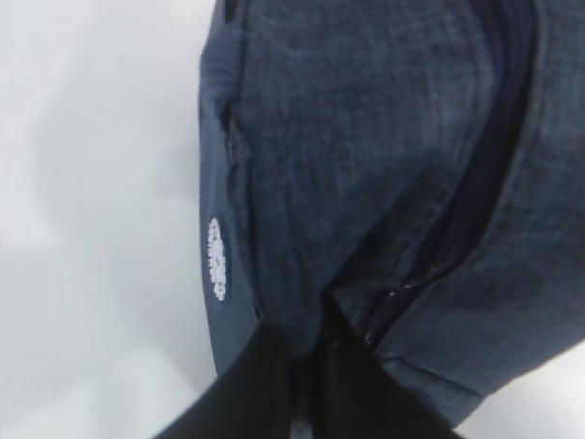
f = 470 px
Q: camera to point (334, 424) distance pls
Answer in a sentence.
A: In this image, the depth of point (334, 424) is roughly 70 millimetres.
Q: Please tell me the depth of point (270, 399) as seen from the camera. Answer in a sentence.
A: The depth at point (270, 399) is 74 millimetres.
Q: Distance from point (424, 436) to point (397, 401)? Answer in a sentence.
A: Going straight from point (397, 401) to point (424, 436) covers 10 millimetres.
